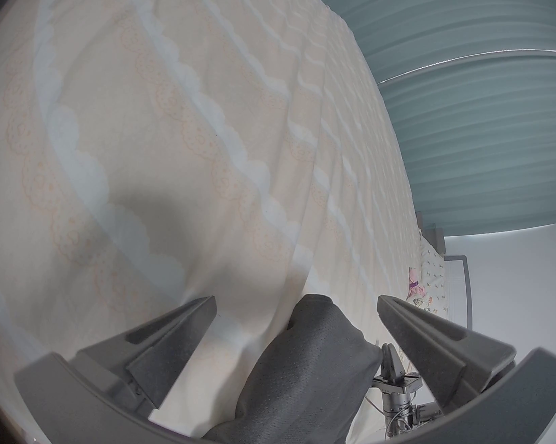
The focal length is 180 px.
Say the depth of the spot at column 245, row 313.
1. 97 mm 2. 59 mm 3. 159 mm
1
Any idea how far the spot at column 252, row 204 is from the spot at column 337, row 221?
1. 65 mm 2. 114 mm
2
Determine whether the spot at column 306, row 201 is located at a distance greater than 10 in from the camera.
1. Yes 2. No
2
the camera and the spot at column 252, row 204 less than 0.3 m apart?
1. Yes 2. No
1
